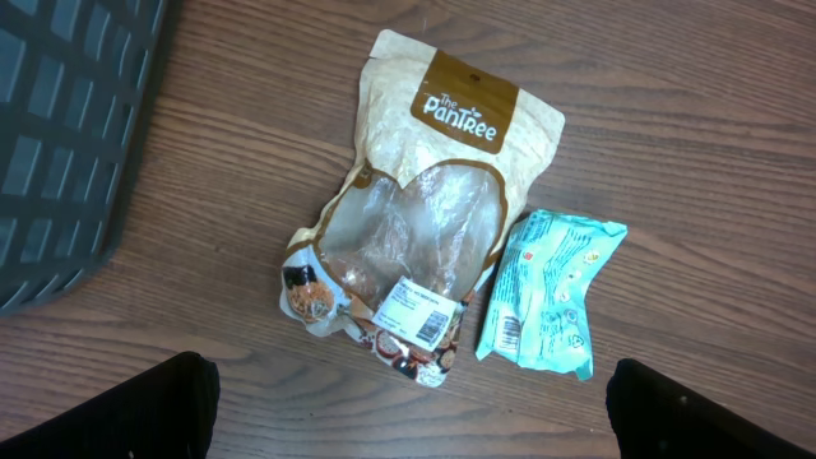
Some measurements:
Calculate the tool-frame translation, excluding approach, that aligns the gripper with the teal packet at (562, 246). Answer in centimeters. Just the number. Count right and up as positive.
[10.6, -6.4]
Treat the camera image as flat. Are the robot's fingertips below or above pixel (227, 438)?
above
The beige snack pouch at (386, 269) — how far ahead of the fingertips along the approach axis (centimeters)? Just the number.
16.4
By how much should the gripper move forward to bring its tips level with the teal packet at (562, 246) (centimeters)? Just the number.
18.1
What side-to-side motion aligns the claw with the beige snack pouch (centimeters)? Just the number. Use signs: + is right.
-1.4
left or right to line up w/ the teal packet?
right
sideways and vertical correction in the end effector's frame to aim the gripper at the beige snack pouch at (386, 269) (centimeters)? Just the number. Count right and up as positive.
[-1.4, -7.1]
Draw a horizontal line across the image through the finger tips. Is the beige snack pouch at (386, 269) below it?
no
